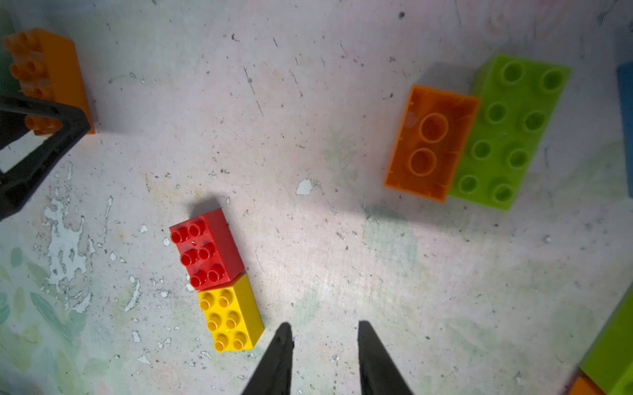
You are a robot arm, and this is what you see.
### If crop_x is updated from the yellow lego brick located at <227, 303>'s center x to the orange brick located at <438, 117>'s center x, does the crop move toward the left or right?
right

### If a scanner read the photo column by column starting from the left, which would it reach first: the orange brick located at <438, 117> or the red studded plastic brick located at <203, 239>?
the red studded plastic brick

